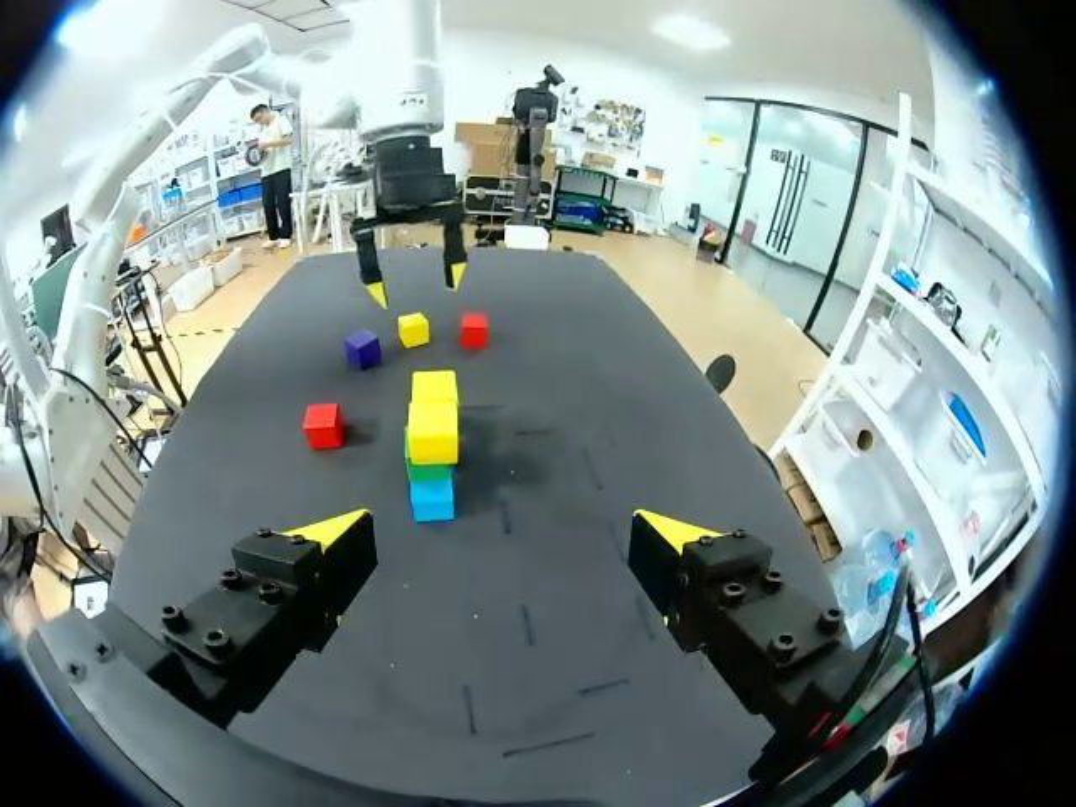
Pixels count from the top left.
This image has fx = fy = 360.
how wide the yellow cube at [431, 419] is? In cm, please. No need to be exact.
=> 3
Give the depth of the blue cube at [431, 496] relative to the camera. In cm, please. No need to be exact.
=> 24
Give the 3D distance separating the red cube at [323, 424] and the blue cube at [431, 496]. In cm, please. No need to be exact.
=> 12
